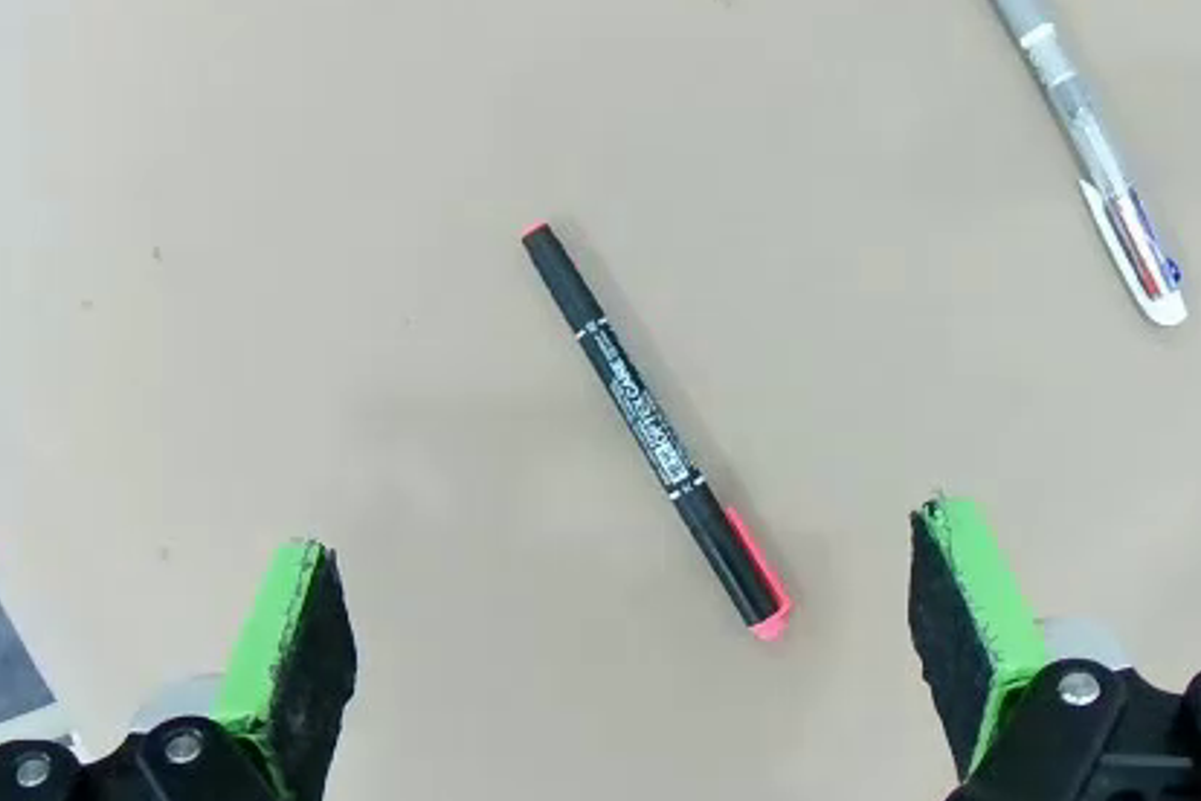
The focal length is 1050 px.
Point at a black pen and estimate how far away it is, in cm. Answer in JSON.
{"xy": [654, 430], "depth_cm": 28.2}
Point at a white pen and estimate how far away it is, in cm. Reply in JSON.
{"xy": [1063, 100], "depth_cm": 27.4}
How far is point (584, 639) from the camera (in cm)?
29.1
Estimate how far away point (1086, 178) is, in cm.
27.7
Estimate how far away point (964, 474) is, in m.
0.28
